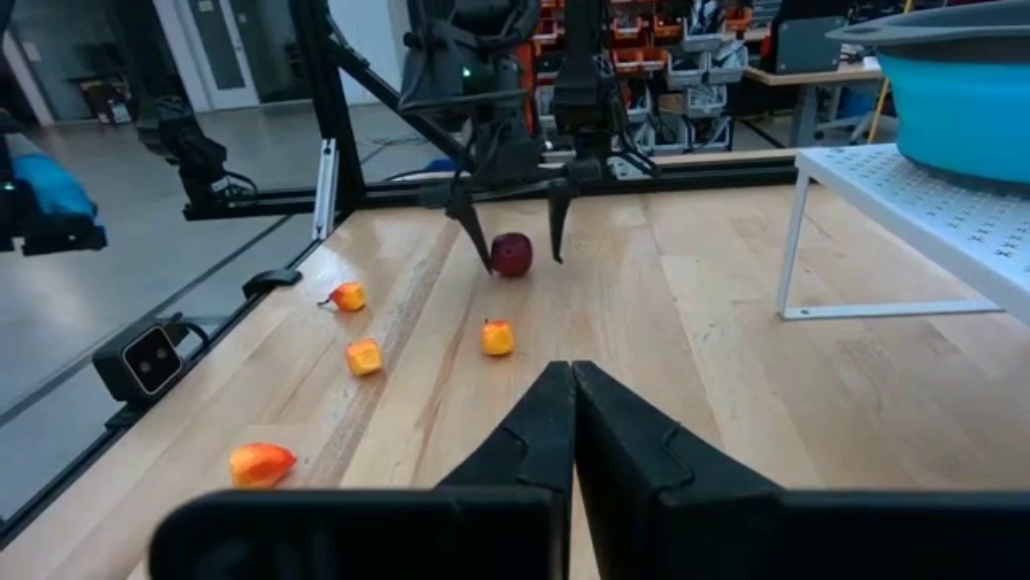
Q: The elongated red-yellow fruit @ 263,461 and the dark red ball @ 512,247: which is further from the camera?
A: It's the dark red ball.
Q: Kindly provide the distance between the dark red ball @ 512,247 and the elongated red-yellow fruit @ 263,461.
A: Approximately 0.297 m.
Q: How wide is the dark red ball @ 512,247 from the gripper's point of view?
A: It measures about 0.041 m.
